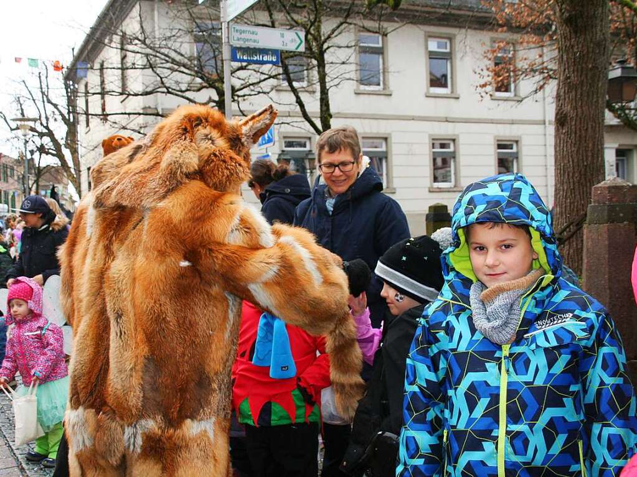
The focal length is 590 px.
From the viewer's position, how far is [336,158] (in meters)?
3.06

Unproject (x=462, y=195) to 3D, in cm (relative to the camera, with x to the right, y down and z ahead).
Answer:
(48, -14, 197)

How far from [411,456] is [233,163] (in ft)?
3.75

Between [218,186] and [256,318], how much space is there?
928 millimetres

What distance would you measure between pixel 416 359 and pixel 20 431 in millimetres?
3385

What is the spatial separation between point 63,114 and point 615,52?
18.2 m

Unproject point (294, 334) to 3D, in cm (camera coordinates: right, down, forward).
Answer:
(-11, 45, 275)

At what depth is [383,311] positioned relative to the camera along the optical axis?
310 centimetres

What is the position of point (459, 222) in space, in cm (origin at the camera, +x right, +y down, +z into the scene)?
(45, -5, 190)

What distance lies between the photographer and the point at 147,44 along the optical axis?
11.9 metres

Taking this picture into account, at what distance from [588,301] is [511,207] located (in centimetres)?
36

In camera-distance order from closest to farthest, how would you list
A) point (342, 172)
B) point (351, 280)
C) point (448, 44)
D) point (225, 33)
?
point (351, 280), point (342, 172), point (225, 33), point (448, 44)

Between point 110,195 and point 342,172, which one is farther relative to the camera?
point 342,172

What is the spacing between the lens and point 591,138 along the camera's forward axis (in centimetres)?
580

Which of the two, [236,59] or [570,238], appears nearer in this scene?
[570,238]

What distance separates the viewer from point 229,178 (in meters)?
2.06

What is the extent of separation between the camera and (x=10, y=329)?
463 centimetres

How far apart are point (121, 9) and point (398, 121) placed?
8.92 metres

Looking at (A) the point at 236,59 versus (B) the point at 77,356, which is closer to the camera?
(B) the point at 77,356

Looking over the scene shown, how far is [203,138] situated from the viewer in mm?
2113

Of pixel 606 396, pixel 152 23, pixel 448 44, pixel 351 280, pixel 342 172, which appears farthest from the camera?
pixel 448 44

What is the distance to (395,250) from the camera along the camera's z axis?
247cm

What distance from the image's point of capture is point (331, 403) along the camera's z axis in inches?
107
